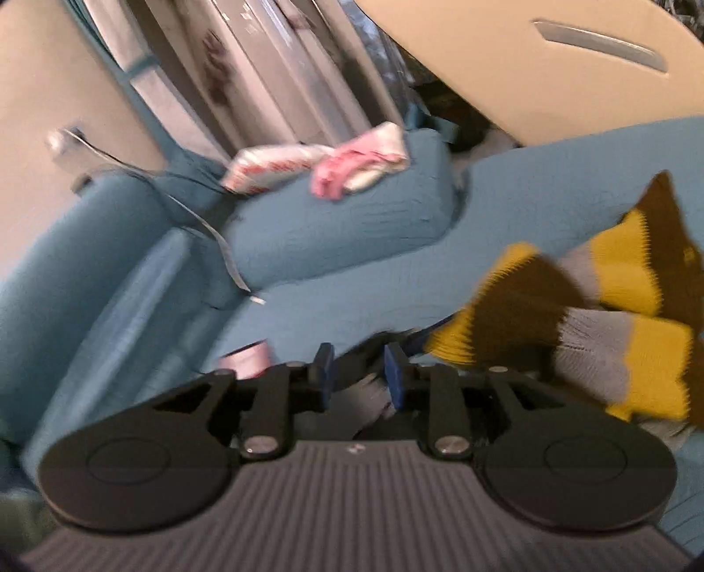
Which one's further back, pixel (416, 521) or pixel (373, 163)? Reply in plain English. Pixel (373, 163) is deeper.
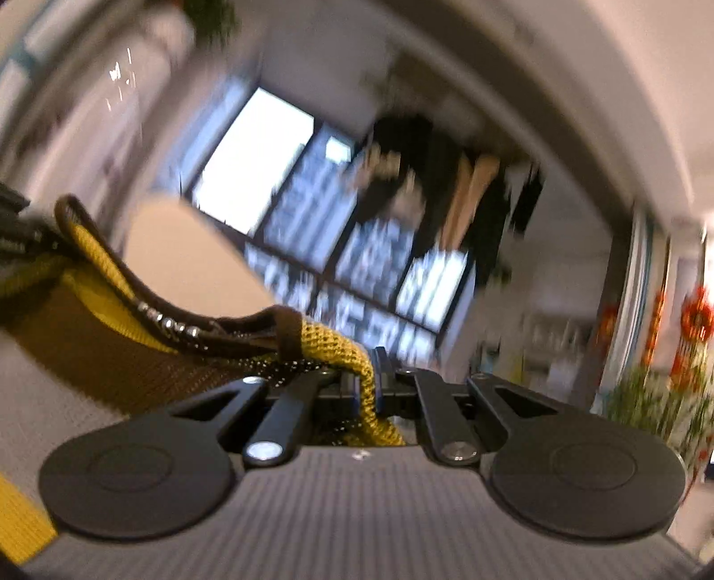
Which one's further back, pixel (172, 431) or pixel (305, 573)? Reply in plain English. Pixel (172, 431) is deeper.
